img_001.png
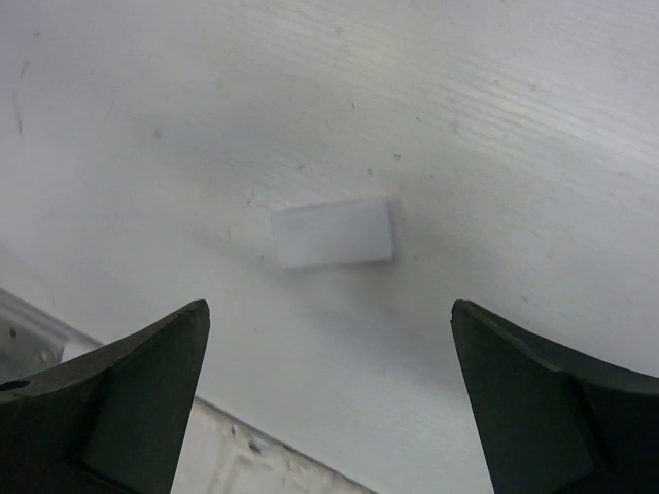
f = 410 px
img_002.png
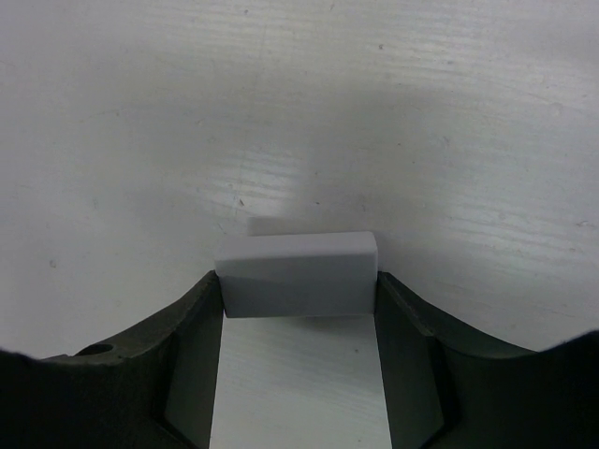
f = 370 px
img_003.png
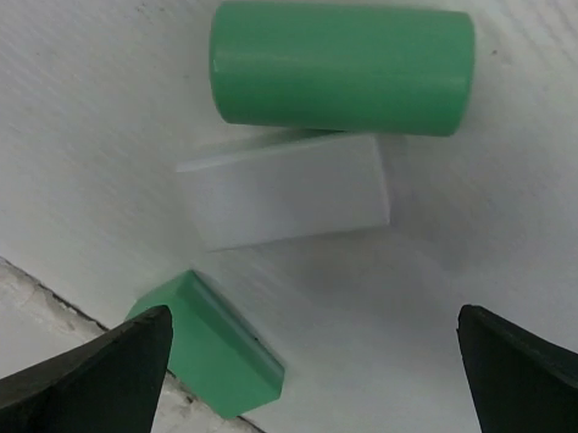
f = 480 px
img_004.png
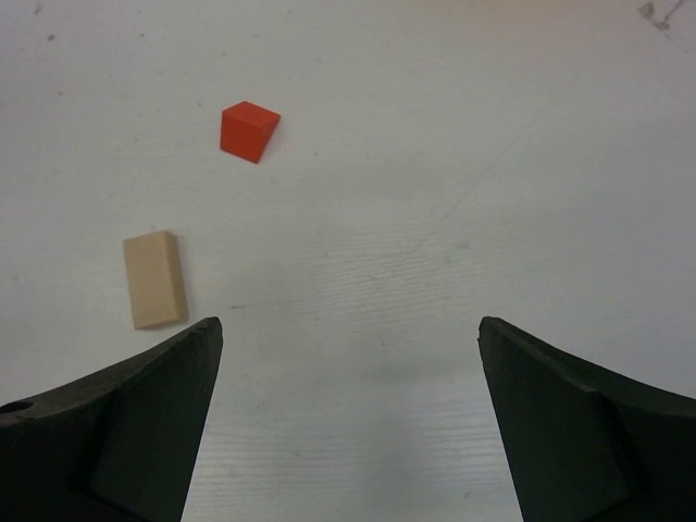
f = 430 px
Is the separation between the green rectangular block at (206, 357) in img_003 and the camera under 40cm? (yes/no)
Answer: Yes
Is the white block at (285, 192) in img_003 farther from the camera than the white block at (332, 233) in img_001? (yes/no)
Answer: No
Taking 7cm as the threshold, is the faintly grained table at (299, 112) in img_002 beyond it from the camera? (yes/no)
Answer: Yes
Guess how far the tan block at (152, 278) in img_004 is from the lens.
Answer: Approx. 26.2cm
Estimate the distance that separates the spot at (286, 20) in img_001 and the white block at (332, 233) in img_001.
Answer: Approx. 11.0cm
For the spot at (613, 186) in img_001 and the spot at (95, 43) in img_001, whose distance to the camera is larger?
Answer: The spot at (95, 43) in img_001
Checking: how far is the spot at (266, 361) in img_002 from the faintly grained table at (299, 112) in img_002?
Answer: Approx. 11.4cm
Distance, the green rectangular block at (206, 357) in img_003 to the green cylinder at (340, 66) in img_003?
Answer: Approx. 11.3cm
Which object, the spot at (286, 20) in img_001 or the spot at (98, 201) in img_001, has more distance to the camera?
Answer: The spot at (98, 201) in img_001
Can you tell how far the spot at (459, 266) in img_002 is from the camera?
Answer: Approx. 13.9cm
